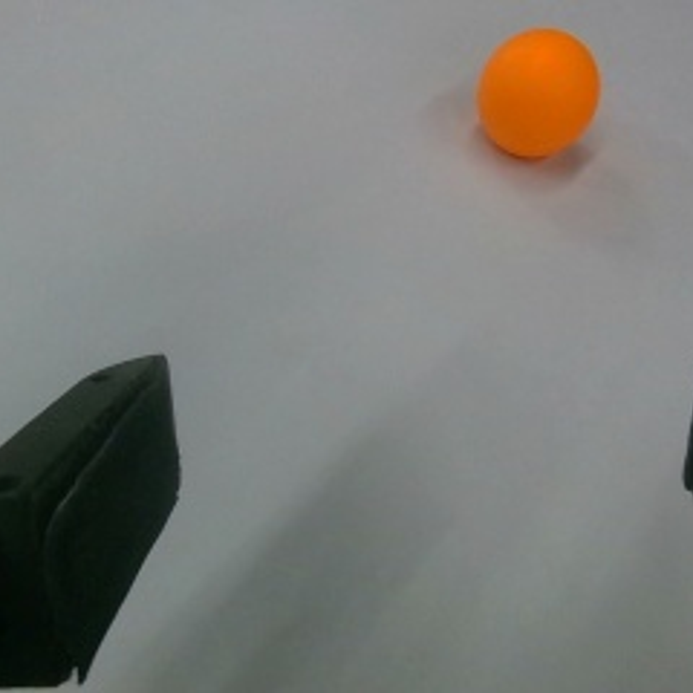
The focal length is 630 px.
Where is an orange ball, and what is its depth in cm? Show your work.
Position in the image: (538, 99)
Endpoints: (477, 93), (599, 93)
Span in pixels = 599 - 477 = 122 px
Physical span: about 3.8 cm
Depth = focal length * physical span / span in pixels = 630 * 3.8 / 122 = 19.6 cm
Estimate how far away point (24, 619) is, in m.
0.058
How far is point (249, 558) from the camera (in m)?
0.138
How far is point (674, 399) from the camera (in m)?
0.170
